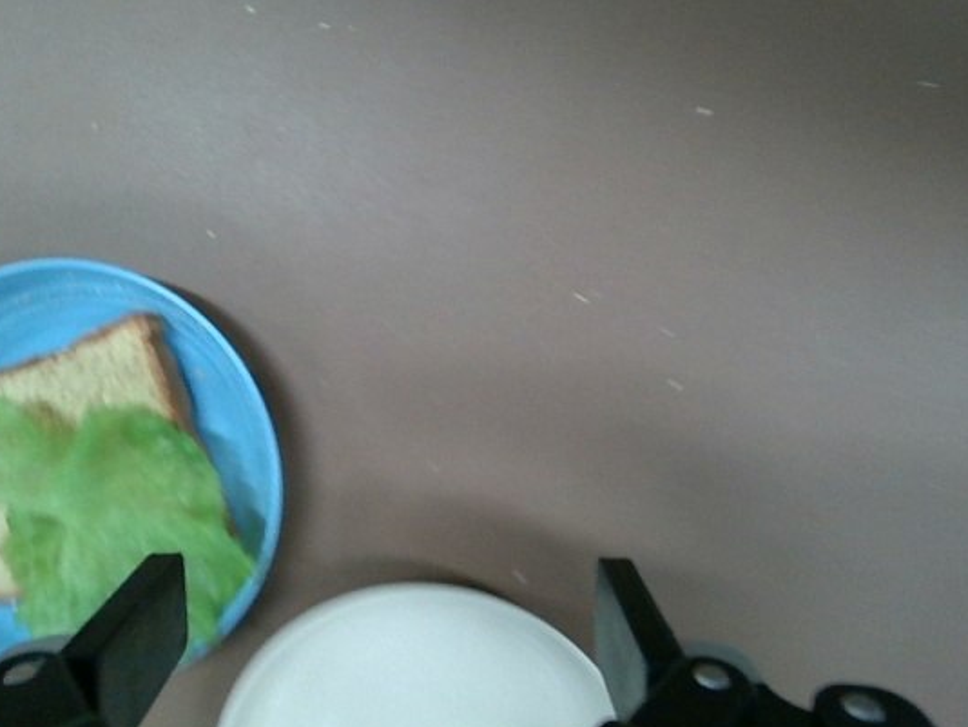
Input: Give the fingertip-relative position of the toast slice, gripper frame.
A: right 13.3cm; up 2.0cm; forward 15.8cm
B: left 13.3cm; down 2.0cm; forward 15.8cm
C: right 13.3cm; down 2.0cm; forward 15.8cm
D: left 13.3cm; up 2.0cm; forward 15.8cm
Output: D
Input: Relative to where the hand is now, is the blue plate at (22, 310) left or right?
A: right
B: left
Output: B
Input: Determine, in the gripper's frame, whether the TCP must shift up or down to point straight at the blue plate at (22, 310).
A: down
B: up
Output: B
